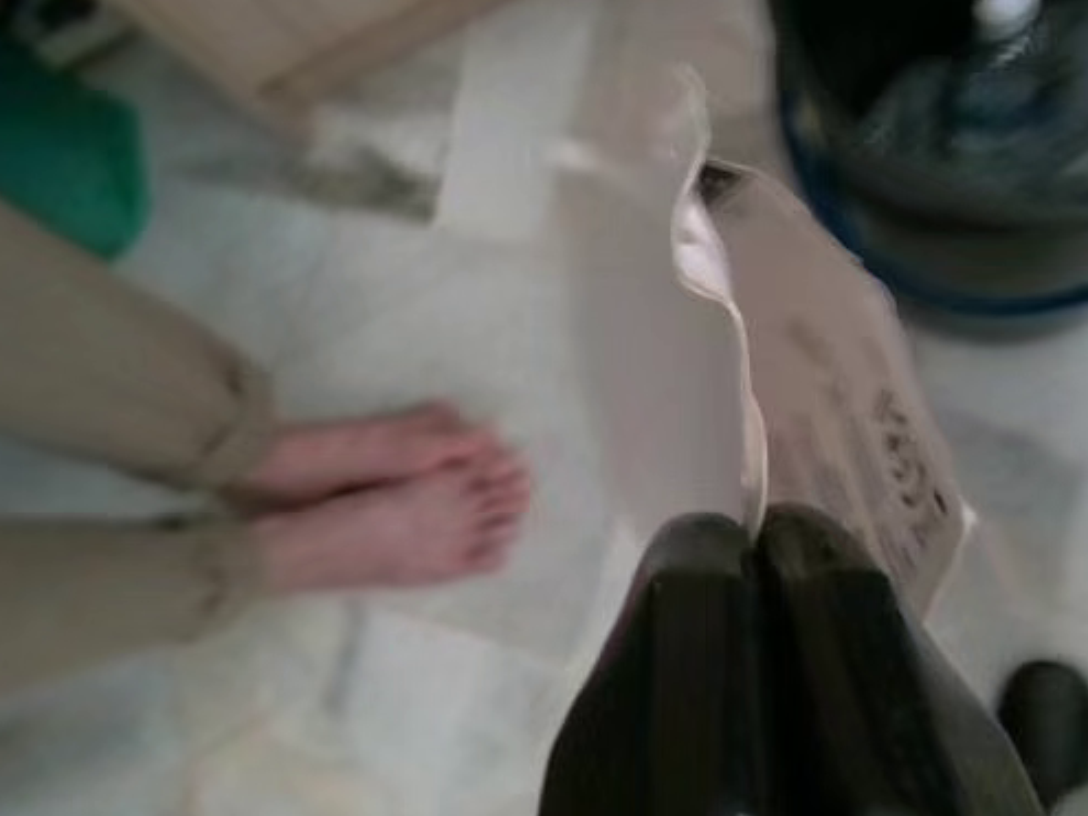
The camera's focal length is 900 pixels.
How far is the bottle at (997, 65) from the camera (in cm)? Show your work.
Actual size ≈ 6.6 cm
Opposite edges: (960, 63), (1054, 69)
Size in pixels = sqrt((1054 - 960)^2 + (69 - 63)^2) = 94 px
Depth = focal length * actual size / size in pixels = 900 * 6.6 / 94 = 63.2 cm
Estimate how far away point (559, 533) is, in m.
0.748
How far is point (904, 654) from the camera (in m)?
0.066
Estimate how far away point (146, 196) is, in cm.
92.5
